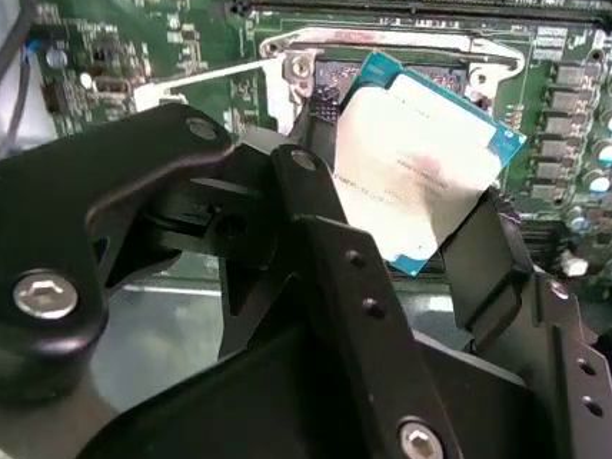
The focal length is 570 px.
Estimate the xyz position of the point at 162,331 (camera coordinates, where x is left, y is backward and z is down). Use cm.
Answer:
(6.5, -26.8, 4.6)

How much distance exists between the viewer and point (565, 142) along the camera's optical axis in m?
0.22

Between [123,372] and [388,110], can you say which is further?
[123,372]

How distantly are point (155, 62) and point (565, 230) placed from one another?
0.19 m

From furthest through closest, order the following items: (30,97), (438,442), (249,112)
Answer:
(30,97) > (249,112) > (438,442)

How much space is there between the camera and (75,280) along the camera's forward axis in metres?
0.07

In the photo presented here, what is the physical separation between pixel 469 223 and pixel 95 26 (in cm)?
16.7

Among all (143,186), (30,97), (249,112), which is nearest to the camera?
(143,186)

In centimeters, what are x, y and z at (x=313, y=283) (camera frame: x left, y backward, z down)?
(-0.1, -8.1, 0.8)

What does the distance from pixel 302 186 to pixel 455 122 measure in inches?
2.10

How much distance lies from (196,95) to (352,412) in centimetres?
19.6

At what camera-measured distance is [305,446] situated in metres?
0.07

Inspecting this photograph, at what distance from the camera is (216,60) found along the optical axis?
0.746 ft

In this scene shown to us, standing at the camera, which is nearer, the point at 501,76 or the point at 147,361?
the point at 501,76

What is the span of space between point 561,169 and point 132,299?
20.9 cm

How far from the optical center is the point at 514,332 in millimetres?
109

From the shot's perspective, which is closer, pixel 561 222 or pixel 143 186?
pixel 143 186

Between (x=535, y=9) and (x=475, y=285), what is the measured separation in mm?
122

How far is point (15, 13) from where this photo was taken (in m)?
0.24

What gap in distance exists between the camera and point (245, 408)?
2.61 inches

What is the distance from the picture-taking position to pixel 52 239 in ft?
0.23

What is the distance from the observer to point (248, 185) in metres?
0.11

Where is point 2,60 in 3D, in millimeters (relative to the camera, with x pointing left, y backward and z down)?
(104, -203, -58)
